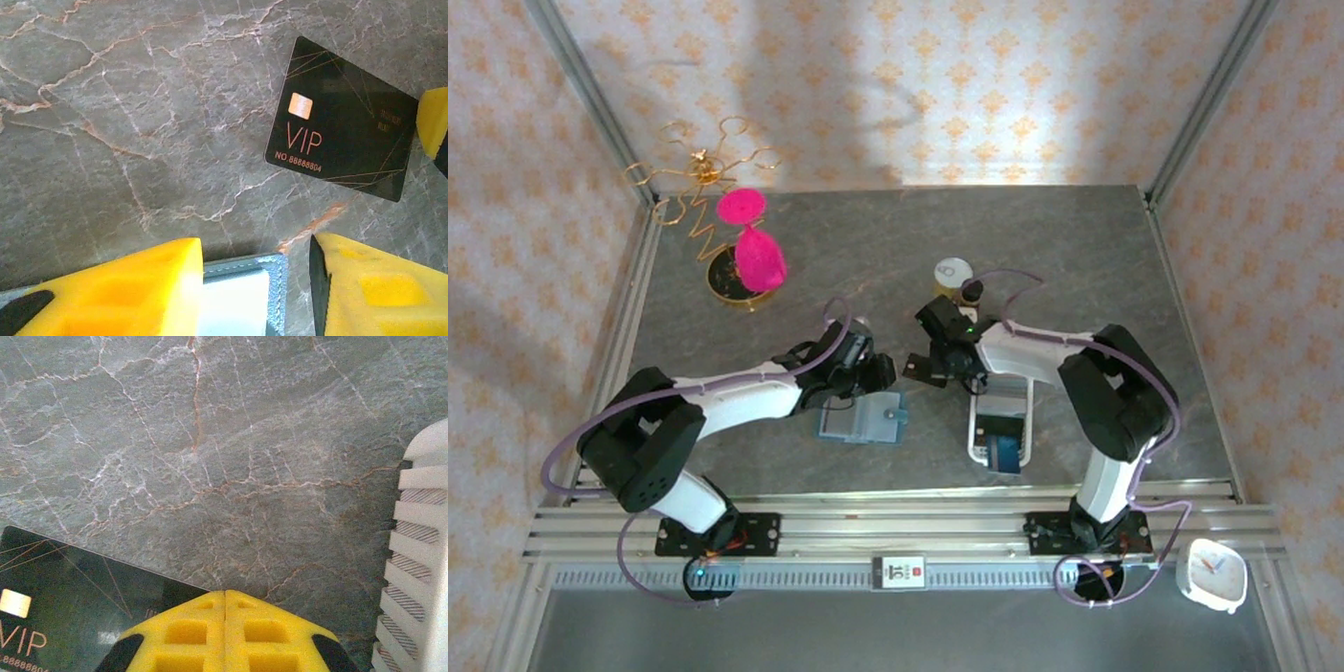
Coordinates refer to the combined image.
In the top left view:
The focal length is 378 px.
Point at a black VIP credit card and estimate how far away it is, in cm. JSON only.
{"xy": [344, 120], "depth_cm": 16.8}
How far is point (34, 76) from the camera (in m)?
0.11
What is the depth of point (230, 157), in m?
0.14
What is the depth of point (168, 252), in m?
0.08
